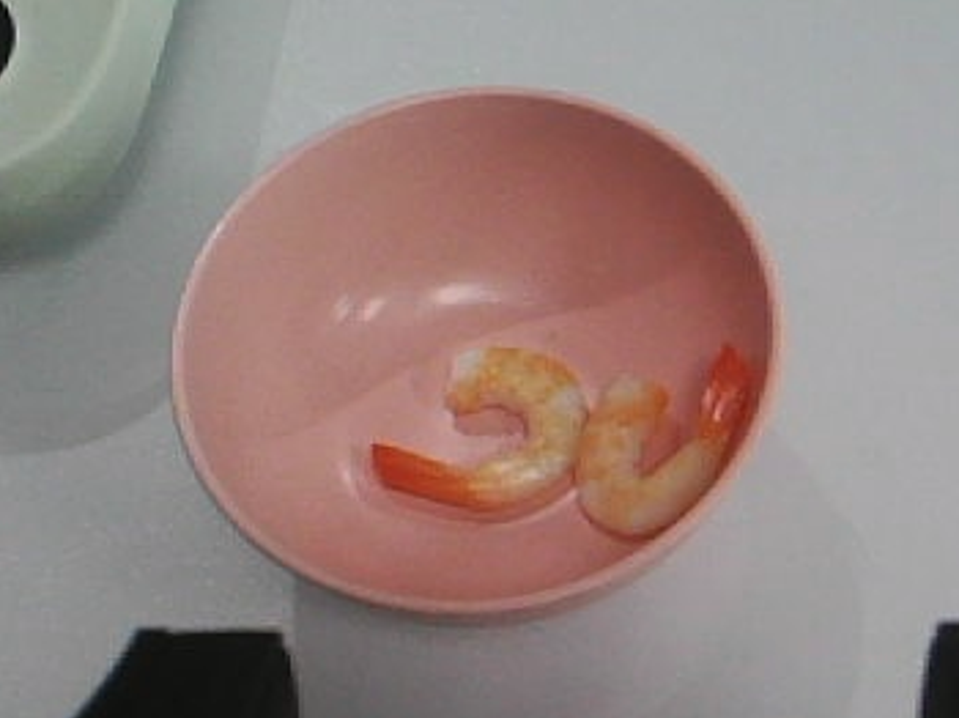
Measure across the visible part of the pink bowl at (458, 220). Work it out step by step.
Physical span ≈ 13.2 cm
Opposite edges: (173, 353), (776, 353)
Span in pixels = 776 - 173 = 603 px
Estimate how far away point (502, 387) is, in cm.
34.2
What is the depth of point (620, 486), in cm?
32.0
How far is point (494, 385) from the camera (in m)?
0.342
